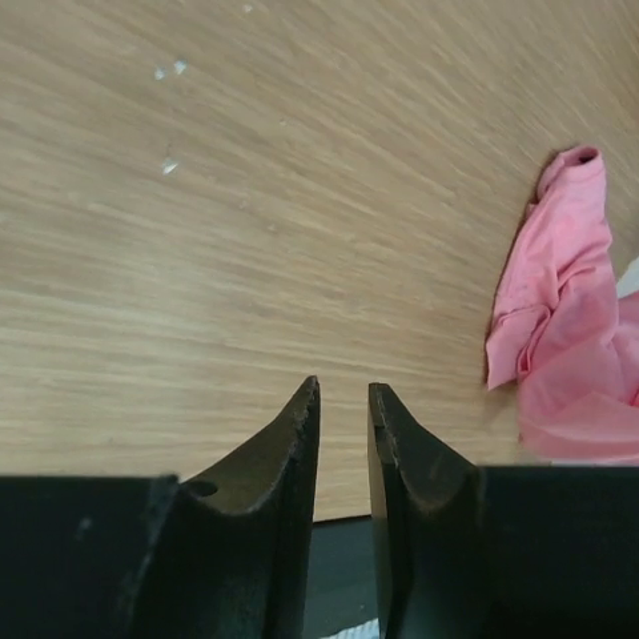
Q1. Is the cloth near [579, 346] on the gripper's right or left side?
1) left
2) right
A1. 2)

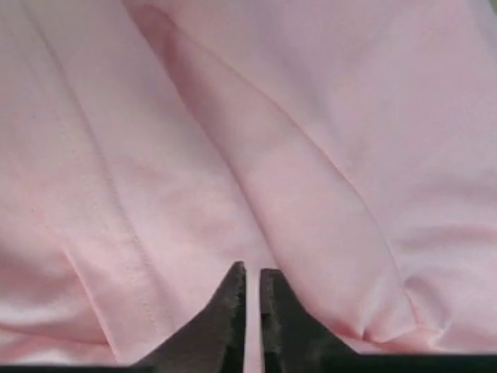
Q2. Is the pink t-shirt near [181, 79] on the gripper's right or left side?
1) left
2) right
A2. 1)

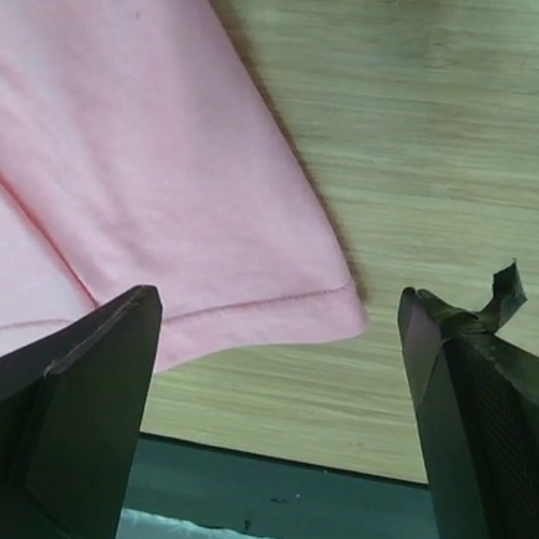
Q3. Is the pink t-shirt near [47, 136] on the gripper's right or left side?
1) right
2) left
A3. 2)

